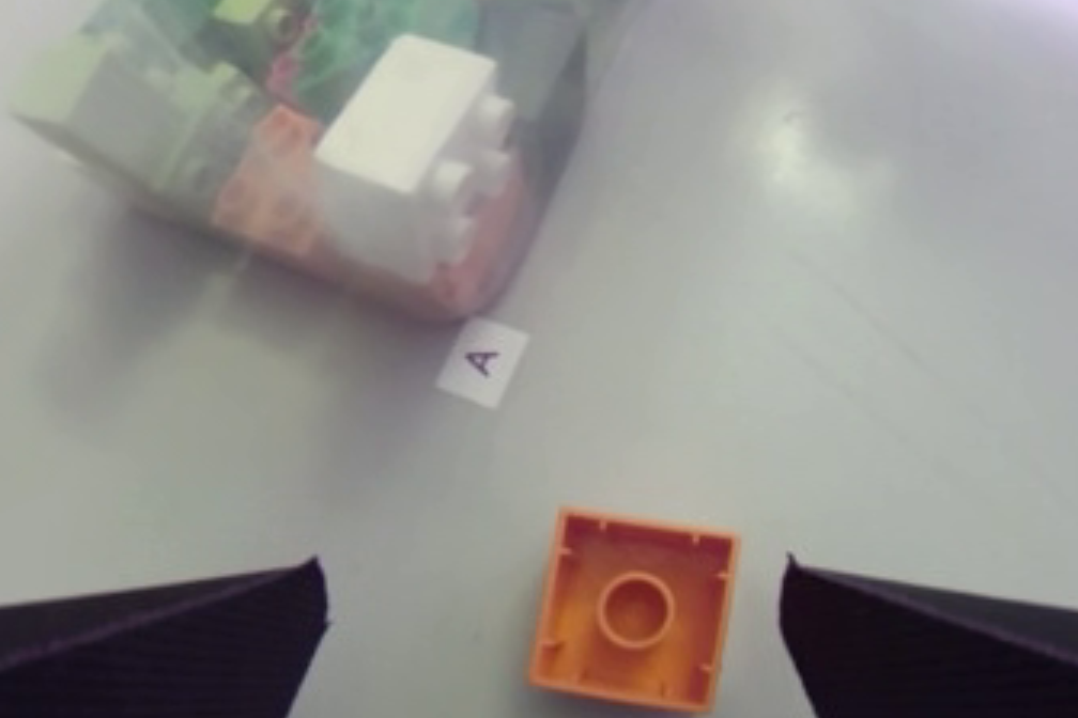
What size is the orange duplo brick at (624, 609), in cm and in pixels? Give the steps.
Actual size: about 3.1 cm
Endpoints: (545, 596), (725, 626)
Size in pixels = sqrt((725 - 545)^2 + (626 - 596)^2) = 182 px
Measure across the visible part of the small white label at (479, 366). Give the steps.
Actual size: about 1.8 cm
Endpoints: (467, 399), (496, 325)
Size in pixels = sqrt((496 - 467)^2 + (399 - 325)^2) = 79 px
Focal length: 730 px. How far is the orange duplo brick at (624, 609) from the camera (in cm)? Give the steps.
Depth = focal length * actual size / size in pixels = 730 * 3.1 / 182 = 12.4 cm
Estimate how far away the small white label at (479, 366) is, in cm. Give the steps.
Depth = focal length * actual size / size in pixels = 730 * 1.8 / 79 = 16.6 cm
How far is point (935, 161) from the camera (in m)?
0.16
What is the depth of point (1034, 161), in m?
0.16
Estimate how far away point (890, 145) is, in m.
0.16
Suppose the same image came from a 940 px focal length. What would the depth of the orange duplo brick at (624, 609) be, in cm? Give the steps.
Depth = focal length * actual size / size in pixels = 940 * 3.1 / 182 = 16.0 cm
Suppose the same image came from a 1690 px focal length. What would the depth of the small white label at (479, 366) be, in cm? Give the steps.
Depth = focal length * actual size / size in pixels = 1690 * 1.8 / 79 = 38.5 cm
